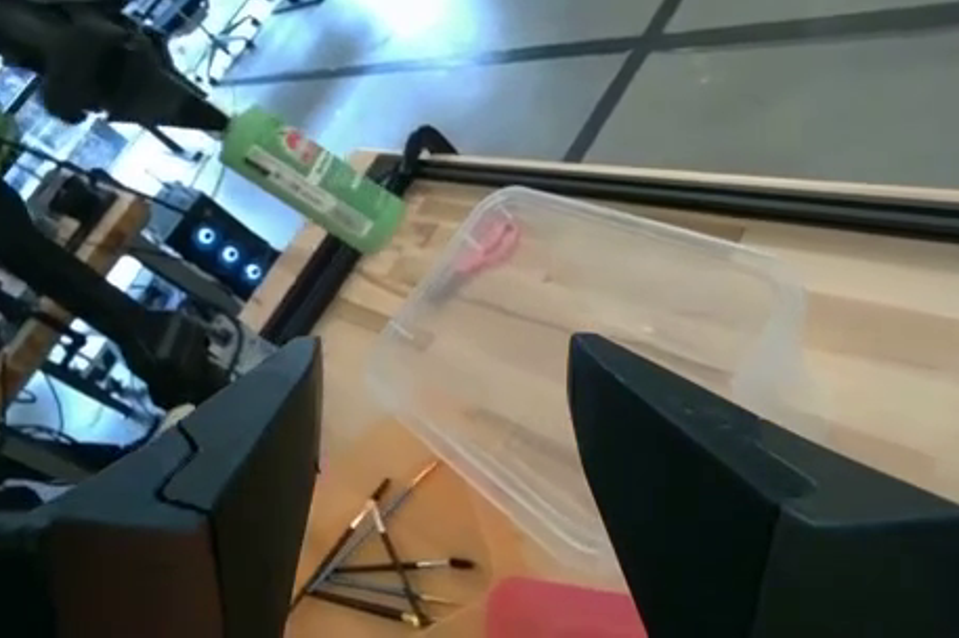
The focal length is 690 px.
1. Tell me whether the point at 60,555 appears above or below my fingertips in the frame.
Below.
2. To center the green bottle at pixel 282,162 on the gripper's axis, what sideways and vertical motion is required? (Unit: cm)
Left 9.0 cm / down 5.4 cm.
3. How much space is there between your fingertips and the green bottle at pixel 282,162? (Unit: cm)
39.7 cm.
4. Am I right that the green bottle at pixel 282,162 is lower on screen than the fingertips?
No.
